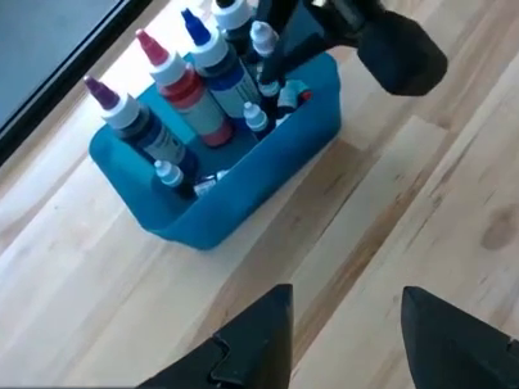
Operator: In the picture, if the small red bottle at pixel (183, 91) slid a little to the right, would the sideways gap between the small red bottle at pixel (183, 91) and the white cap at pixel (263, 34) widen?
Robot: no
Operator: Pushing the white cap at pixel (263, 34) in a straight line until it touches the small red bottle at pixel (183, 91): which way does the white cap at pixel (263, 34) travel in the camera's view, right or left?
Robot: left
